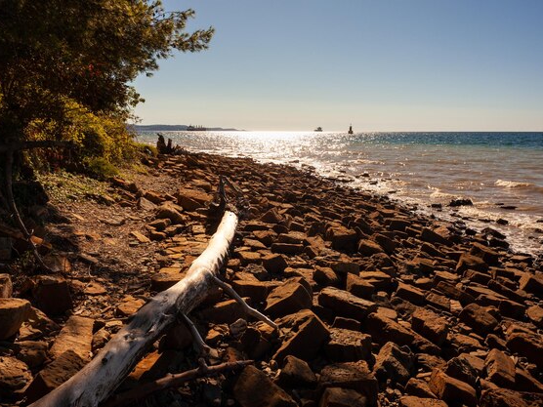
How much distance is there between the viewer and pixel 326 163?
3412cm

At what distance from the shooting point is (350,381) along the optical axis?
3045mm

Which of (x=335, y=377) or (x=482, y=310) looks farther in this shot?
(x=482, y=310)

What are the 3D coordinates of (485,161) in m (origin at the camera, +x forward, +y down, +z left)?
(31.81, -3.81, -19.49)

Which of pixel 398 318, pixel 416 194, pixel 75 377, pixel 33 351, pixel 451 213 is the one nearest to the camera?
pixel 75 377

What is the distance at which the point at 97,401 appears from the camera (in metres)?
2.40

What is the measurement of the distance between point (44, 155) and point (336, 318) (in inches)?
307

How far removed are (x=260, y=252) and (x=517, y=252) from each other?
284 inches

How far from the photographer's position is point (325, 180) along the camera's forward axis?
2142cm

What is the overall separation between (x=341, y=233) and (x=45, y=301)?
5627mm

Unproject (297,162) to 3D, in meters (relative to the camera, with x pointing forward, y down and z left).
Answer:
(33.18, -3.84, -2.45)

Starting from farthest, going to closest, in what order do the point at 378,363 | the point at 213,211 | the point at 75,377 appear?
the point at 213,211
the point at 378,363
the point at 75,377

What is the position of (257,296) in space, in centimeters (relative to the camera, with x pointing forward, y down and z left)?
(468, 123, 18)

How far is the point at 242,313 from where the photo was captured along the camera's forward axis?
13.5ft

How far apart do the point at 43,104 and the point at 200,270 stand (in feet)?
13.0

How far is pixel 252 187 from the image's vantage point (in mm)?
14401

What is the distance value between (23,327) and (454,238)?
981cm

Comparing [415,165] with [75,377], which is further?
[415,165]

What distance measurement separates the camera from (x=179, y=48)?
763cm

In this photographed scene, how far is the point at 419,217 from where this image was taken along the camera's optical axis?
496 inches

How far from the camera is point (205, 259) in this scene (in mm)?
4725

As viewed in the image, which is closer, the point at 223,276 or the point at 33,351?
the point at 33,351

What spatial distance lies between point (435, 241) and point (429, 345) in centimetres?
597
